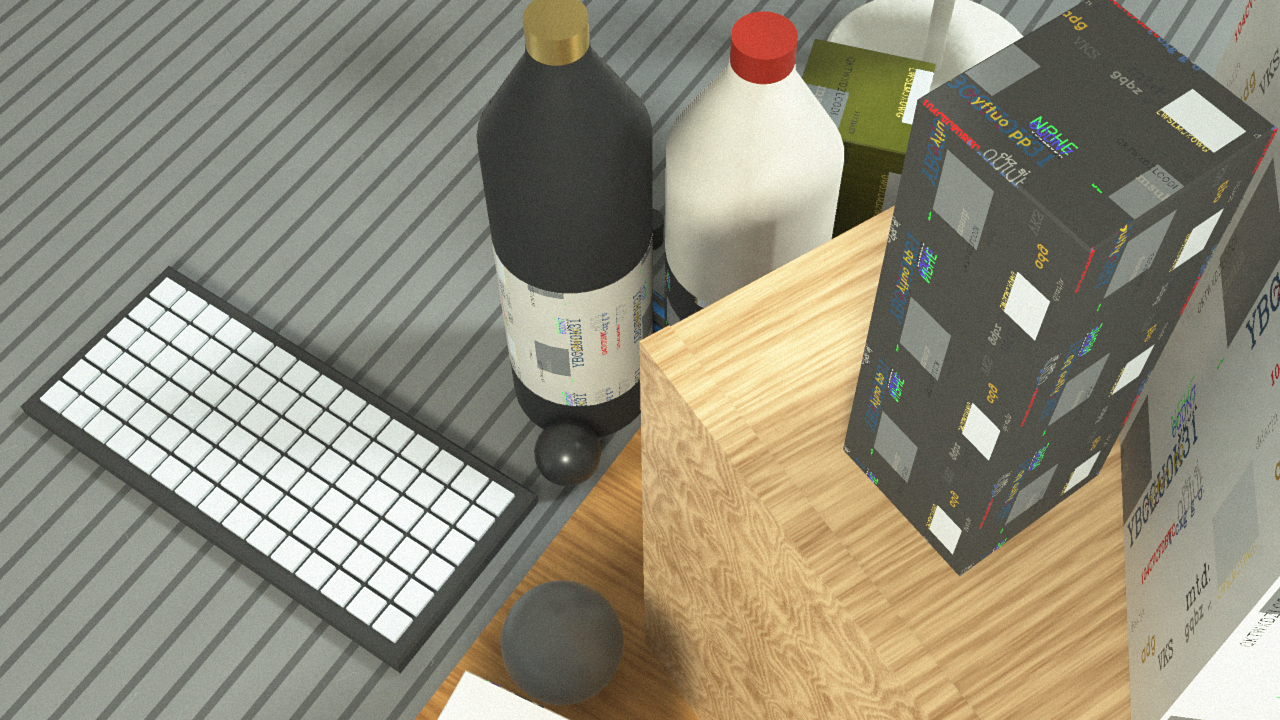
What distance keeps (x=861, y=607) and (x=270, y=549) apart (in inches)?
17.53

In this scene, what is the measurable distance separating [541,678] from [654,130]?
432 mm

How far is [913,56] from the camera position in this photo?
1.071 metres

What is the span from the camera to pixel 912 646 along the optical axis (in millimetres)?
517

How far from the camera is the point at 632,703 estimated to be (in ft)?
2.707

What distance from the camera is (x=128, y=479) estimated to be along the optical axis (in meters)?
0.892

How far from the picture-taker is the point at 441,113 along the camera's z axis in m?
1.065

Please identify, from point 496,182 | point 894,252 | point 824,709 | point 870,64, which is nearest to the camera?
point 894,252

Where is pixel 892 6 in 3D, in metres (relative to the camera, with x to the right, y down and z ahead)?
(0.186, -0.260, 1.099)

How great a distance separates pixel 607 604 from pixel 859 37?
492 millimetres

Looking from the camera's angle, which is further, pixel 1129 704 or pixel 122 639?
pixel 122 639

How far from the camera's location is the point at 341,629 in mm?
842

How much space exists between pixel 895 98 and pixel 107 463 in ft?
1.676

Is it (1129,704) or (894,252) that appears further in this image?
(1129,704)

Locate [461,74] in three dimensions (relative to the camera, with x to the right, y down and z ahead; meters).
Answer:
(-0.130, -0.208, 1.085)

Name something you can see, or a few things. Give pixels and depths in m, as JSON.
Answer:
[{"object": "keyboard", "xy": [284, 464], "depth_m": 0.892}, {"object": "bottle", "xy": [570, 223], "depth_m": 0.738}]

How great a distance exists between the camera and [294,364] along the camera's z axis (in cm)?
93.4

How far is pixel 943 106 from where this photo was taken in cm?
39.7
